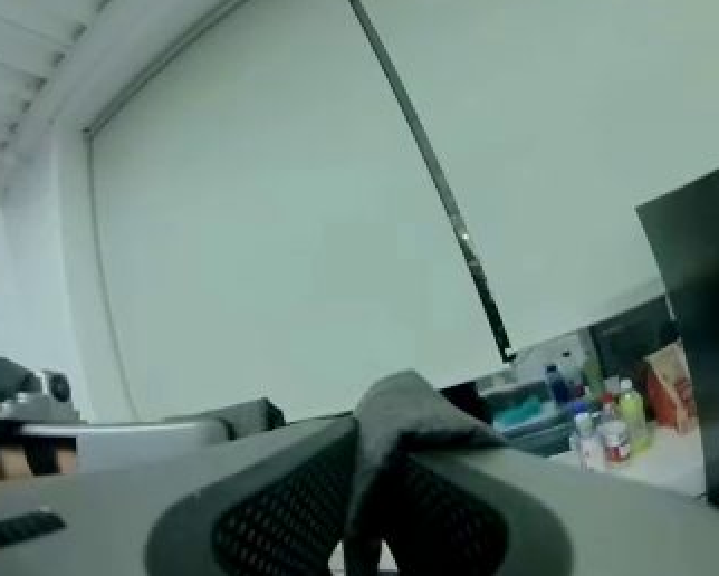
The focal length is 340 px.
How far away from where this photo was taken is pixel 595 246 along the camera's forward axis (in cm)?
80.6

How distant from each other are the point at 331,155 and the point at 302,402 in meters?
0.85

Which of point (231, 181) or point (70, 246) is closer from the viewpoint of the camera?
point (231, 181)

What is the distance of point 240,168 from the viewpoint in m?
1.20

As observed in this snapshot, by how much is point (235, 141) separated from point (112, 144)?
3.205ft

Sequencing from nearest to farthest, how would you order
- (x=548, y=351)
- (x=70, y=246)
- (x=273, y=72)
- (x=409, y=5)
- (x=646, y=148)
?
(x=646, y=148), (x=409, y=5), (x=273, y=72), (x=548, y=351), (x=70, y=246)

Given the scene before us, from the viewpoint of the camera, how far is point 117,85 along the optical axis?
4.692ft

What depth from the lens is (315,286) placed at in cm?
110.3

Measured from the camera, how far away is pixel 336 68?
1.04 m

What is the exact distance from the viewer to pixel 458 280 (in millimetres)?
944

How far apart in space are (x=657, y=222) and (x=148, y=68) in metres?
2.16

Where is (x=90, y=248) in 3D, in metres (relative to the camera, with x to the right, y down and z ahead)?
(-1.466, -0.185, 1.551)

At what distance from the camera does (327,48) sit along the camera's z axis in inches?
41.22

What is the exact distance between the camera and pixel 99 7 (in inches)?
45.52

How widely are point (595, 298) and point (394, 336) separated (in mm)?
586

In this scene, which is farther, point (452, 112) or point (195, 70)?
point (195, 70)

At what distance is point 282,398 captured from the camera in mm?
1176

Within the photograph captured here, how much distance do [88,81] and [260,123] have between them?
1212 mm

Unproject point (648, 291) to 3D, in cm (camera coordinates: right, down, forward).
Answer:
(79.1, 2.5, 75.8)

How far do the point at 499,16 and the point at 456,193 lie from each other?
0.62 metres

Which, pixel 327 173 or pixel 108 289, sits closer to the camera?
pixel 327 173

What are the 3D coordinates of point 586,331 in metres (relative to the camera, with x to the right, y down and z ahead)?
(0.879, 0.184, 1.171)

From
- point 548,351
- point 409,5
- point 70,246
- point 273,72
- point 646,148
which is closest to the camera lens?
point 646,148
